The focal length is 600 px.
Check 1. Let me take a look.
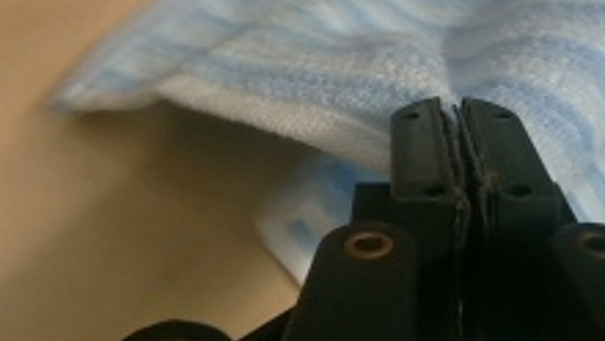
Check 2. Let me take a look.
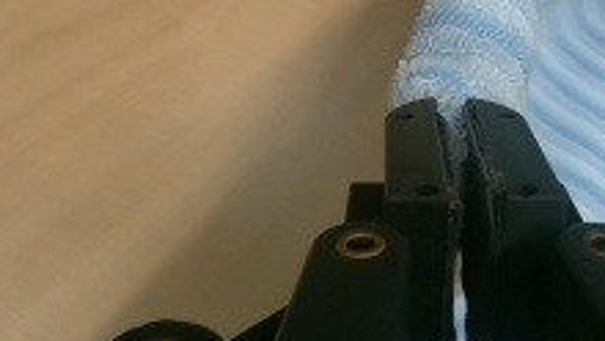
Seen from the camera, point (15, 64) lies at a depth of 0.233 metres.
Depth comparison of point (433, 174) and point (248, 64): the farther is point (248, 64).
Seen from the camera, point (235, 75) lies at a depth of 0.238 metres.
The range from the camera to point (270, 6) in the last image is 0.254 metres.
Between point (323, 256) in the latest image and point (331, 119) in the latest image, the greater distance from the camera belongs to point (331, 119) in the latest image.
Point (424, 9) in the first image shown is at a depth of 0.205 metres.
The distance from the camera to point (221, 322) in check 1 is 0.174 metres.
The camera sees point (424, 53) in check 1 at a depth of 0.137 metres.
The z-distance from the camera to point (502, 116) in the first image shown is 0.109 metres.
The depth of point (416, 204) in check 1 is 0.082 metres.
